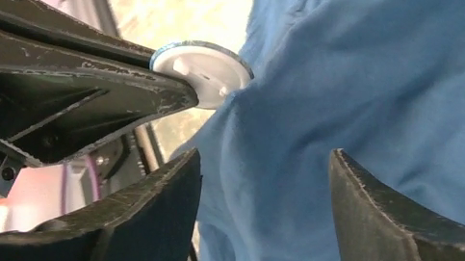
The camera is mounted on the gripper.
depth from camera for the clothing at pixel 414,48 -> Approximately 21.1 cm.
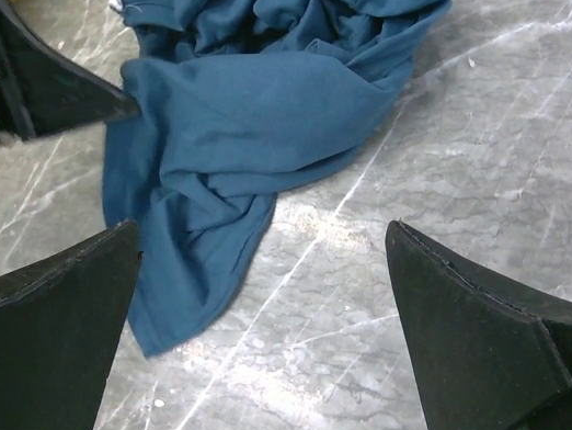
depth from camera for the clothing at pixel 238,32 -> Approximately 34.5 cm.
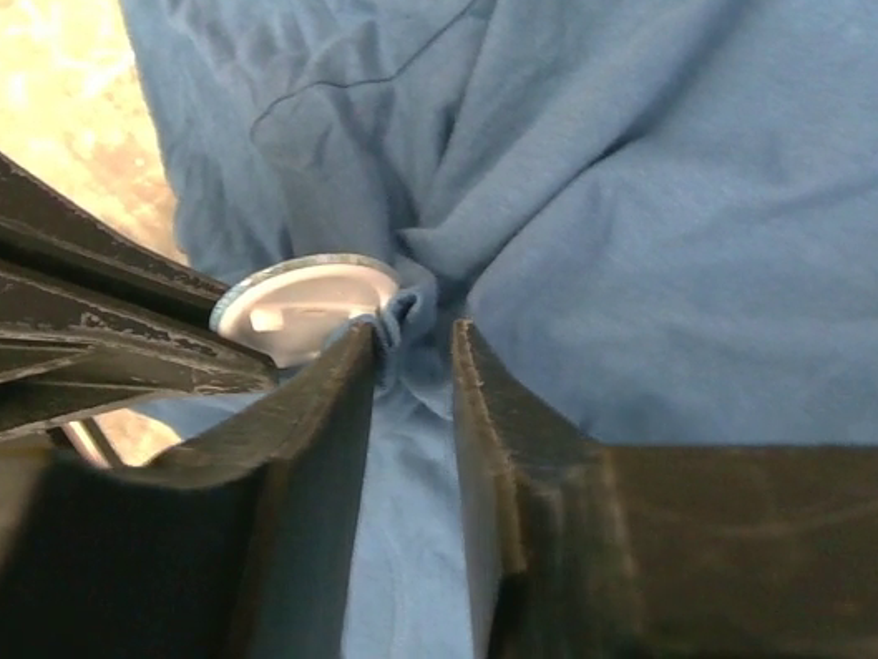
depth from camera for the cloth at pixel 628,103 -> Approximately 18.1 cm.
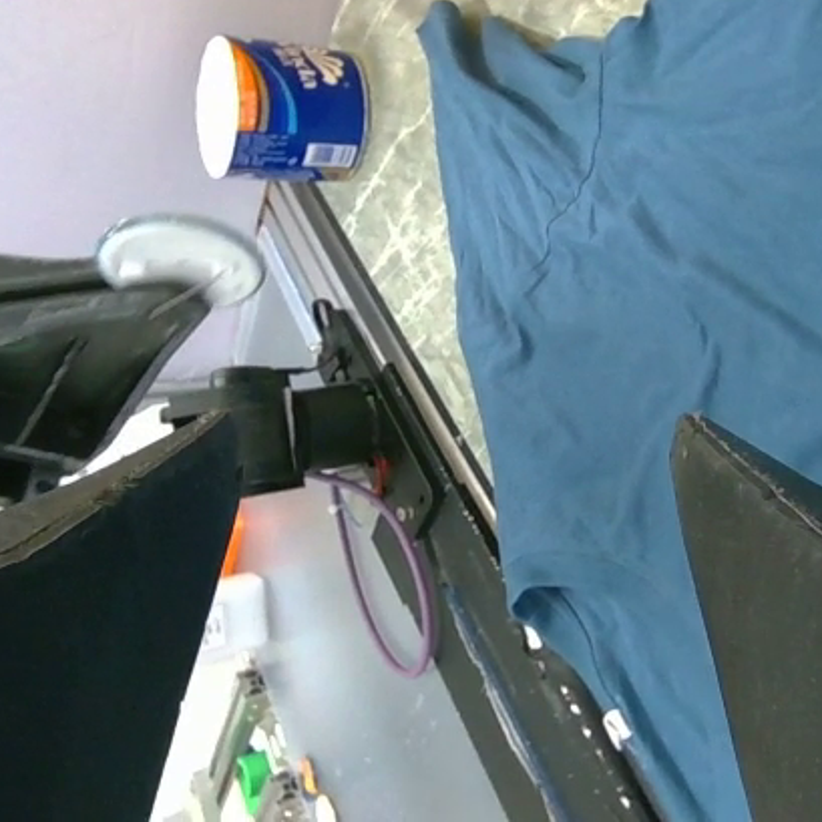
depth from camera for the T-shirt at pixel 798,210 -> Approximately 30.7 cm.
